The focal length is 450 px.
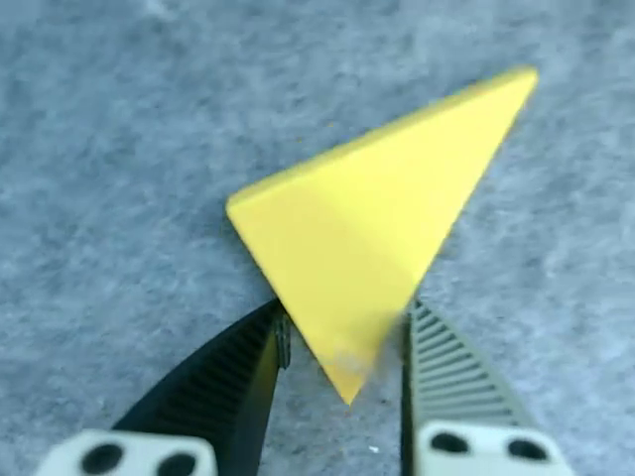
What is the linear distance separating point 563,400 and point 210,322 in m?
0.106

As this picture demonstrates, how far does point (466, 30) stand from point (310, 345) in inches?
3.37

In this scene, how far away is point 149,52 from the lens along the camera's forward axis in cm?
9.3

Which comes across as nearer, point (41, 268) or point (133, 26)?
point (133, 26)

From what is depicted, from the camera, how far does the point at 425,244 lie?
11.1 centimetres

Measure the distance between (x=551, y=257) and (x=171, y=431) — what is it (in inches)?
3.73

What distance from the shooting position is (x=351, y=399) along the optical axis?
13.6 centimetres

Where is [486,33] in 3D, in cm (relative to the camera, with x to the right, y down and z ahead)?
(3.5, -4.2, 9.2)

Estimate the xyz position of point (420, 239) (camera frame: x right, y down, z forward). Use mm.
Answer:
(25, 0, 110)

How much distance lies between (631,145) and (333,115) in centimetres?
6.7

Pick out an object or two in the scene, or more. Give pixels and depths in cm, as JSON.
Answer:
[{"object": "yellow triangle", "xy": [377, 207], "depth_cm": 10.6}]

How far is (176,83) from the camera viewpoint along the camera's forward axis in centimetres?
9.6

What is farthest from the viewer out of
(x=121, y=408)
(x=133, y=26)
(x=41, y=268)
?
(x=121, y=408)

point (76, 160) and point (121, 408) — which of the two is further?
point (121, 408)

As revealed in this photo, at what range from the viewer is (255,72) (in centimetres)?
9.5

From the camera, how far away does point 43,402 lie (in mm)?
133

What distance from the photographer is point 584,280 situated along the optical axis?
0.378 ft

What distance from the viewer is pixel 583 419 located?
139 mm
